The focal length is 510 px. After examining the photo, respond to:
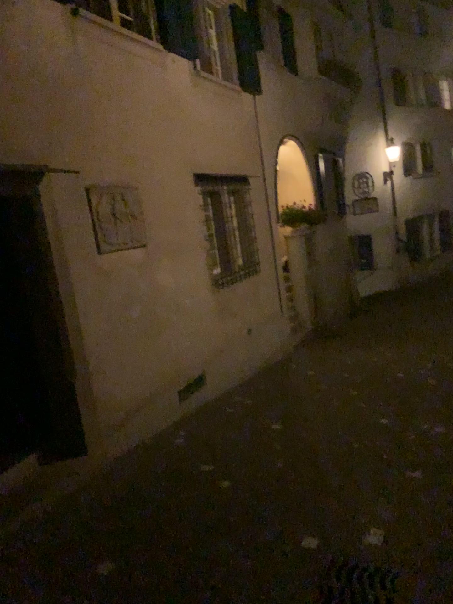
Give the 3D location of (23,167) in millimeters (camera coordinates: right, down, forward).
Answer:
(-1493, -946, 3742)

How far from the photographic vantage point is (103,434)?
446cm

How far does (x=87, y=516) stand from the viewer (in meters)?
3.39

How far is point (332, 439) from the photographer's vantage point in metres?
4.52

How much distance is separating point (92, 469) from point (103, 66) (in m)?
3.60

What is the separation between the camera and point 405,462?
3.91m

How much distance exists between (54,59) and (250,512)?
12.4ft

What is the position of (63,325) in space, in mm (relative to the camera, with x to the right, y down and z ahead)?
(-1299, 243, 4062)

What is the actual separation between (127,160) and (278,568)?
149 inches

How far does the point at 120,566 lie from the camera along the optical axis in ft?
9.27

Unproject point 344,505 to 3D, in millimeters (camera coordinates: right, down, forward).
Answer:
(783, 1378, 3326)

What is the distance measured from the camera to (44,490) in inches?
146

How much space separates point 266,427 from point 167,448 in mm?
994

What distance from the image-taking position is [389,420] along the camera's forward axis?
191 inches

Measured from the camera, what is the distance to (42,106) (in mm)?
3963

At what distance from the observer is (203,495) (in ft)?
11.8

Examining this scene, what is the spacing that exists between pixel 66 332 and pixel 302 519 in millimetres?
2267

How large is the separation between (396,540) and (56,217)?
10.8 ft

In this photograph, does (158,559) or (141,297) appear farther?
(141,297)
